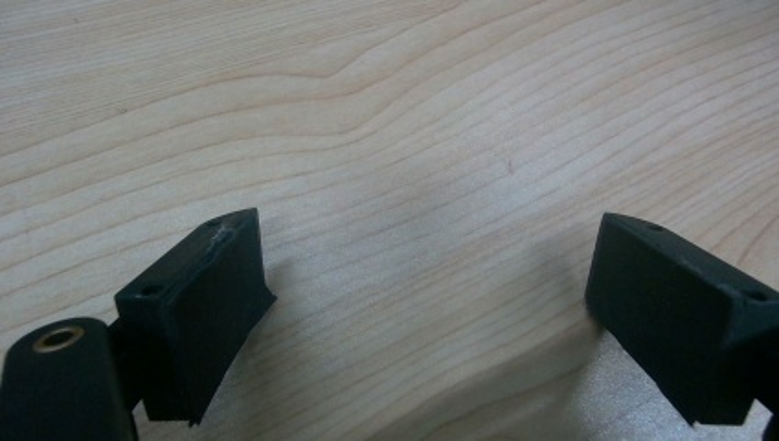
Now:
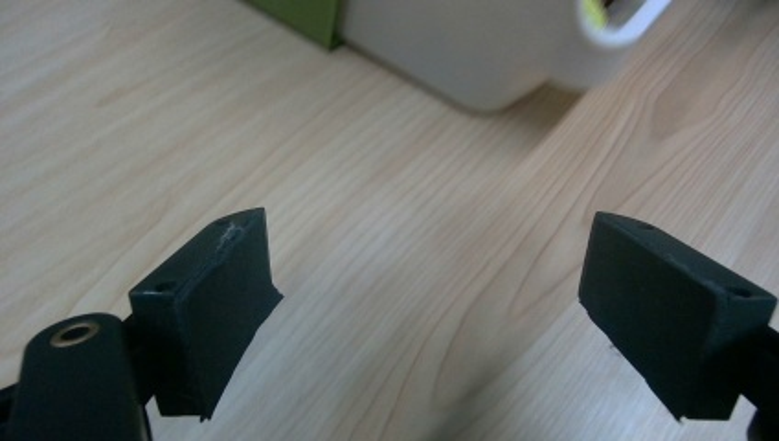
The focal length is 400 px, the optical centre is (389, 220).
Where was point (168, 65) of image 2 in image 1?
out of view
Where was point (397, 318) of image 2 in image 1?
[737, 185]
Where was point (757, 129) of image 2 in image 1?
out of view
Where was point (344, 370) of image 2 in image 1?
[669, 214]
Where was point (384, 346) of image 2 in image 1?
[720, 207]
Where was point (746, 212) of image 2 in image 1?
out of view
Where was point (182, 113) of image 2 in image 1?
out of view
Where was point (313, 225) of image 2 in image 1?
[633, 64]
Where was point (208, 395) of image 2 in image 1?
on the gripper
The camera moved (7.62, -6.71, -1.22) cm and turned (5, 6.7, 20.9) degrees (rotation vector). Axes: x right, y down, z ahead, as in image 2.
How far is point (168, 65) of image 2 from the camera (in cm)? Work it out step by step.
Same point in image 1: out of view, so can't triangulate
Depth ≈ 22.3 cm
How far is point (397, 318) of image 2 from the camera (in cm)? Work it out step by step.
Same point in image 1: (737, 185)
Lens distortion: small
Corrected for the turn = (737, 185) rotated by (-5, -6.7, -20.9) degrees = (634, 119)
Parallax in x = 634 − 397 = 237 px
Pixels from centre = 634 − 389 = 245 px
Depth = (focal length × move right − pixels from centre × move ahead) ÷ parallax = (400 × 7.62 − 245 × (-1.22)) ÷ 237 = (3048 − (-298.9)) ÷ 237 = 3346.9 ÷ 237 = 14.1 cm
